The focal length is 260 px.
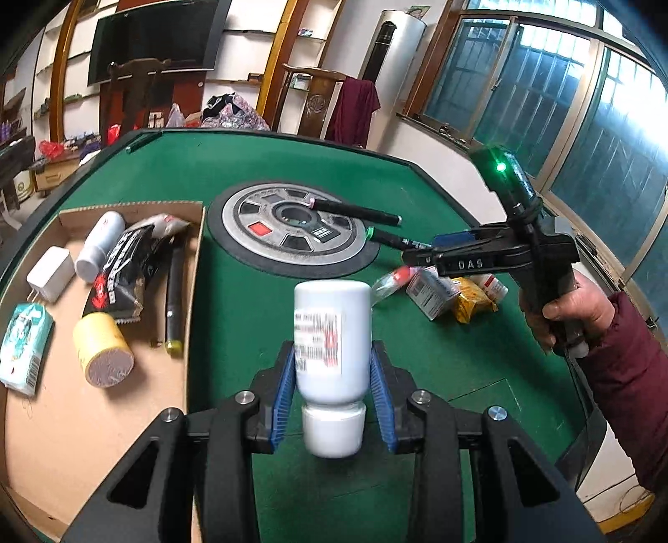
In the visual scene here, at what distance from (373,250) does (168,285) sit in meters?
0.234

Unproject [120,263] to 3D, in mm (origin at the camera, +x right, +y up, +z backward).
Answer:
(-155, 12, -140)

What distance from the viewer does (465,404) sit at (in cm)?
18.9

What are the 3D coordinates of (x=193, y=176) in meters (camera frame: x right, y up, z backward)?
(-0.217, 0.161, -0.333)

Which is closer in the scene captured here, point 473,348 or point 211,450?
point 211,450

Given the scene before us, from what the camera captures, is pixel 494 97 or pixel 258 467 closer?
pixel 258 467

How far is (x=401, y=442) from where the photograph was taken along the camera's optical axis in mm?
64

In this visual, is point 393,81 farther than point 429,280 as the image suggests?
Yes

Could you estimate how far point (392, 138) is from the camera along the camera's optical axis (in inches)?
73.75

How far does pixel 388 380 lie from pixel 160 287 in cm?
19.3

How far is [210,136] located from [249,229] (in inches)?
16.17

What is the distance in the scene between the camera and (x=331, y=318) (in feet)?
0.322

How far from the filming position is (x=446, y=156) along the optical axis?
138.5 cm

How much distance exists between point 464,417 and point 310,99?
1.362m

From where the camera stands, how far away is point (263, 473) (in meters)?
0.118

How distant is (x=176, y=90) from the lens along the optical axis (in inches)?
52.93

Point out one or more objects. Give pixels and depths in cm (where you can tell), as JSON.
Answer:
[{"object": "green table", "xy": [439, 355], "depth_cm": 22.3}, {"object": "charger", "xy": [50, 274]}, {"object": "white bottle", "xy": [332, 334], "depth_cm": 9.8}, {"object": "black snack packet", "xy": [125, 267], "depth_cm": 14.1}, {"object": "cardboard box", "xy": [125, 418]}, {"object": "tissue pack", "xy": [23, 347]}]

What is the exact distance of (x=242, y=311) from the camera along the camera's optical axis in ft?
0.656
